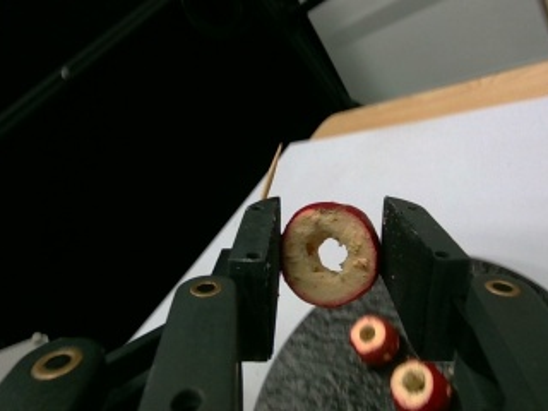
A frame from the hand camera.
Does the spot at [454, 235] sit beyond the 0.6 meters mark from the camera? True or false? False.
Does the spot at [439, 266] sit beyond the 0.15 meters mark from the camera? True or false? False.
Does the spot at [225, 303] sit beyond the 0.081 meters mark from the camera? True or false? False.
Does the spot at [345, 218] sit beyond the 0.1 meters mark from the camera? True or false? False.
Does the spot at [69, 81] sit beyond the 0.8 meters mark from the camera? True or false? True.
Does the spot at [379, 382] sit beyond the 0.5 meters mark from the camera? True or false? False.
